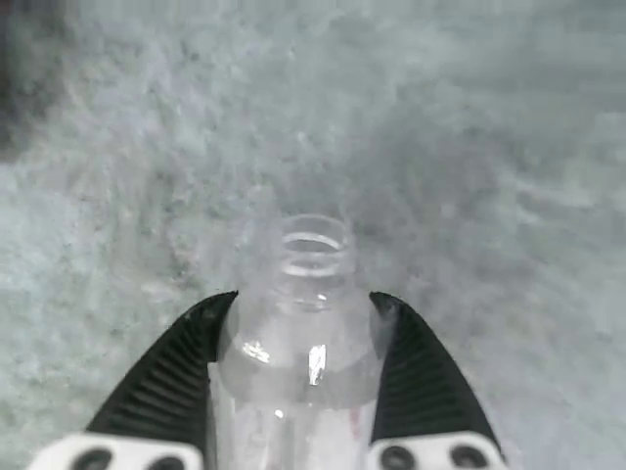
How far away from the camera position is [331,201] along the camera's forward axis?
0.424 feet

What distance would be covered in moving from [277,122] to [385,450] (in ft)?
0.276

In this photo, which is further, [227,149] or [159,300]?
[159,300]

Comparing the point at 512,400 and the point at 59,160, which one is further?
the point at 512,400

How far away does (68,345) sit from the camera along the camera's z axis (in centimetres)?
15.8

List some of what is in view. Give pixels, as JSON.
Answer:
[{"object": "open-necked clear bottle", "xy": [308, 295]}]

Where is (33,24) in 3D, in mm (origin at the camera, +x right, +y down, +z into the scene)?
(-74, -54, 113)

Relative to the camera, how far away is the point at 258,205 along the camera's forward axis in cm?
13.1

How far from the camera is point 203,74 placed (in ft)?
0.385

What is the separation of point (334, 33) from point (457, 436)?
95mm

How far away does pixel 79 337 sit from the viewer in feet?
0.512

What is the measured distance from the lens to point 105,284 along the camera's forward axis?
0.478 feet

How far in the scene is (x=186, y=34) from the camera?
0.113 metres

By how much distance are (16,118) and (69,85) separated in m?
0.020

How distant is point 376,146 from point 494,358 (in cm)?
8.5

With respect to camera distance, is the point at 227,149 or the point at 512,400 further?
the point at 512,400

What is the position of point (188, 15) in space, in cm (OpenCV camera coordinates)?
(-3.4, -5.5, 11.2)

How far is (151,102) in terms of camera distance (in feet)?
0.395
